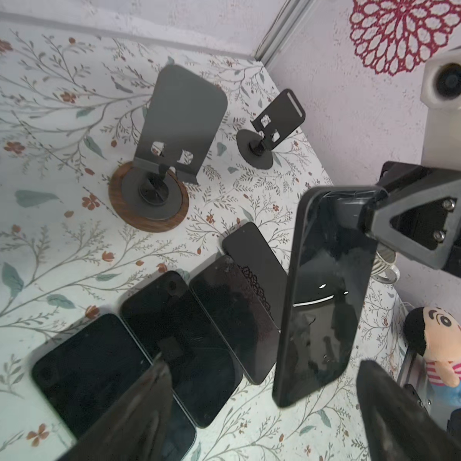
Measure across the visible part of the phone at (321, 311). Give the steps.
Physical span ≈ 14.8 cm
Edges: (306, 395), (344, 187)
Apparent span = √((344 - 306)² + (395 - 187)²) = 211 px
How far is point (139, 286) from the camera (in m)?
0.28
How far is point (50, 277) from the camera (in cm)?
23.7
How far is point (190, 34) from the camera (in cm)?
51.6
